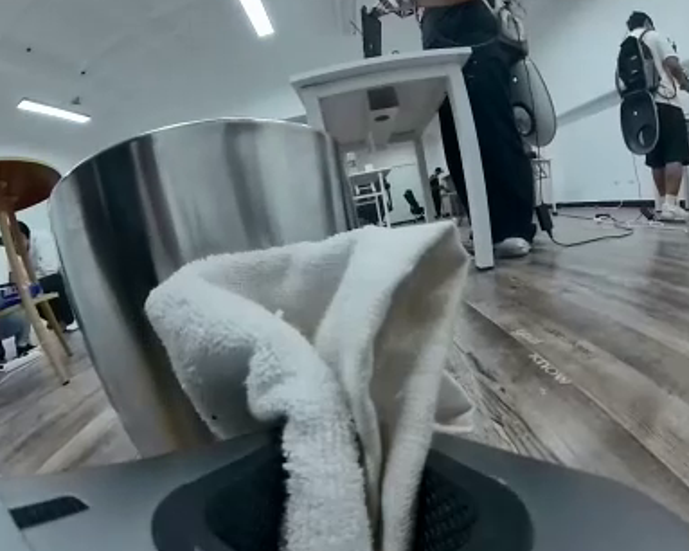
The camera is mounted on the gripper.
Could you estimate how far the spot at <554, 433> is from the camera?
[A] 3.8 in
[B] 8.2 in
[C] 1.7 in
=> B
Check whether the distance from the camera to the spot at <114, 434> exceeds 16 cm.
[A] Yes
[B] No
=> A
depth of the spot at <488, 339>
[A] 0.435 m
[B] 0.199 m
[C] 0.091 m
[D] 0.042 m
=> A
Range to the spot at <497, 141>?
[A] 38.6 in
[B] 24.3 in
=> A
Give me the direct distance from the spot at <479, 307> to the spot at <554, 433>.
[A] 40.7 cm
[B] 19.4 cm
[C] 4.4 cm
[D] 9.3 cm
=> A
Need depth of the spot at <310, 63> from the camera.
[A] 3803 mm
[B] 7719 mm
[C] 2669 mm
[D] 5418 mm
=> A
